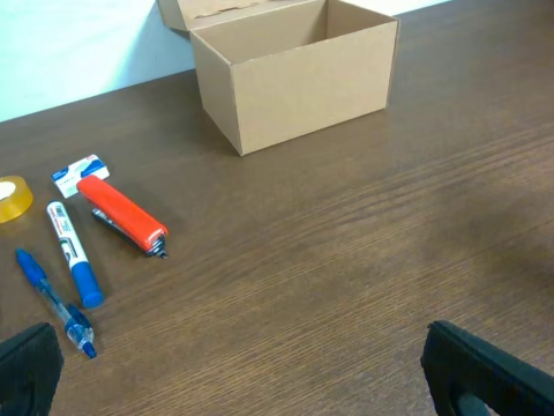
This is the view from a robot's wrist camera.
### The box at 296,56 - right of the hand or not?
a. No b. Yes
b

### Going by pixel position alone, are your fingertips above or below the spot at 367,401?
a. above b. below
a

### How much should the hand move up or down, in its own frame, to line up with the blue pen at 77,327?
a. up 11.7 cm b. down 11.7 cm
b

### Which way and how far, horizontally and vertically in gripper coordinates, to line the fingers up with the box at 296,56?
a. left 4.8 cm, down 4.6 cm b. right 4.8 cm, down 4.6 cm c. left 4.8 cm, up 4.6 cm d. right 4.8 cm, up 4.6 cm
d

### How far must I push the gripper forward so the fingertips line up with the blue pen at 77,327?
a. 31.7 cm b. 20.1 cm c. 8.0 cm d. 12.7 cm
d

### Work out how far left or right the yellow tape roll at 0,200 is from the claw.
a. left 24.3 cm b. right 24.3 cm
a

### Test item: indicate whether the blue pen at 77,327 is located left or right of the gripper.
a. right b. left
b

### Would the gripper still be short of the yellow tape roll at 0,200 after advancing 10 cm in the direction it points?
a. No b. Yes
b

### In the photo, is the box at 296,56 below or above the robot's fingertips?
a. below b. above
b

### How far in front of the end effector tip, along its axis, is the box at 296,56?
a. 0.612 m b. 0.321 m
b

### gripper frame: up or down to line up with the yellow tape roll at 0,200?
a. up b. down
b

